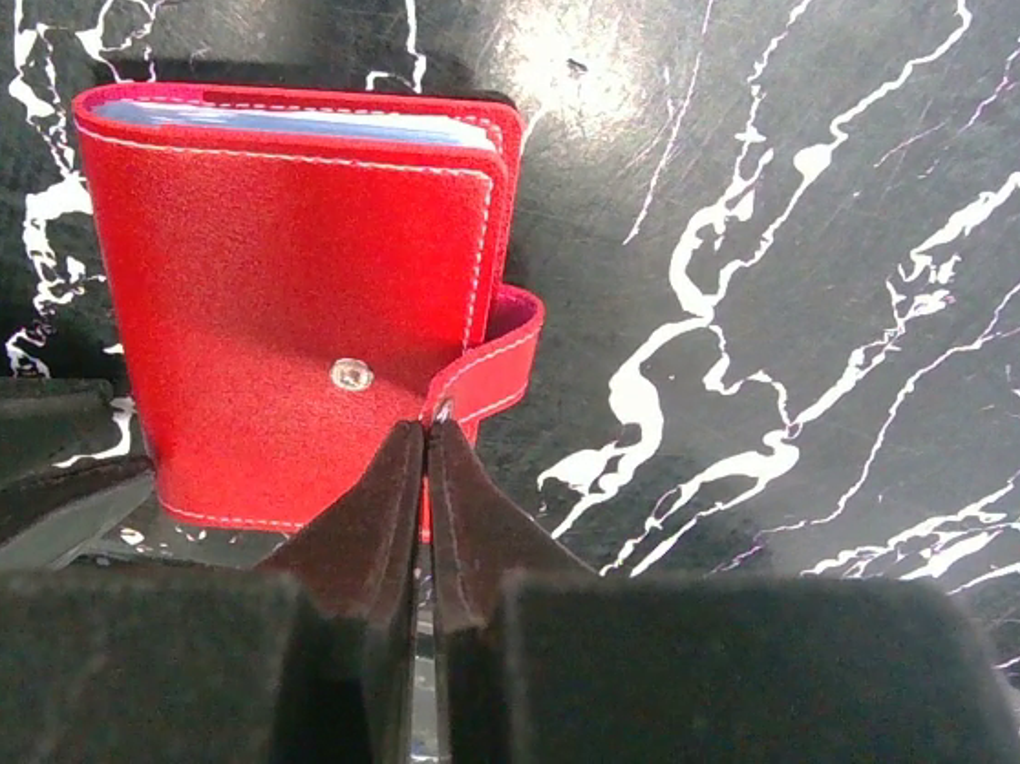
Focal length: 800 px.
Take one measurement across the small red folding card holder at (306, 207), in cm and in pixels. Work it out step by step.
Actual span ≈ 7.7 cm
Edge pixels: (117, 318), (501, 271)
Apparent span = sqrt((501 - 117)^2 + (318 - 271)^2) = 387 px
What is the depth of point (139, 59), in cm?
13.9
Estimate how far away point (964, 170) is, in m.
0.160
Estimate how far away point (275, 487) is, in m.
0.183
